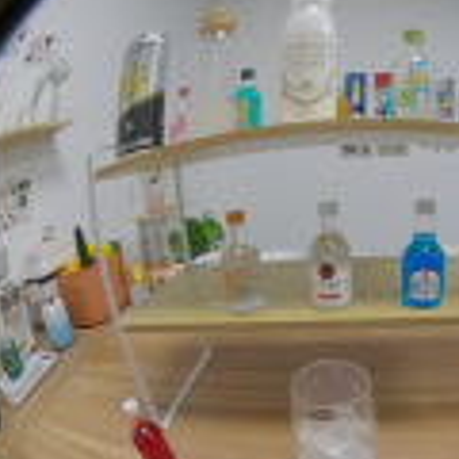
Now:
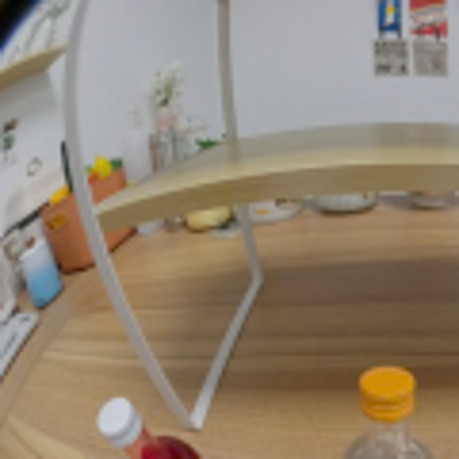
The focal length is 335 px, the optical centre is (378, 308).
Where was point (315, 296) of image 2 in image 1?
[239, 365]
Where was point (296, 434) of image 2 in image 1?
[211, 435]
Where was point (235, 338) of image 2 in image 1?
[189, 386]
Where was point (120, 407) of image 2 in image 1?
[132, 402]
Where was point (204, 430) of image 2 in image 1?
[167, 431]
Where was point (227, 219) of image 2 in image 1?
hidden
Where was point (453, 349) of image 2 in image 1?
hidden
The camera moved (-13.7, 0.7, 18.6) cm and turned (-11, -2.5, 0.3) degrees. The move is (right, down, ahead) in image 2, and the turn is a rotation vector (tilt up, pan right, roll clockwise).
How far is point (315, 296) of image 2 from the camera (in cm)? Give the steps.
In image 1: (239, 365)
Lens distortion: too large to triangulate
Depth ~ 33.0 cm
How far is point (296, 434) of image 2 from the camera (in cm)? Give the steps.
In image 1: (211, 435)
Lens distortion: too large to triangulate
Depth ~ 19.9 cm
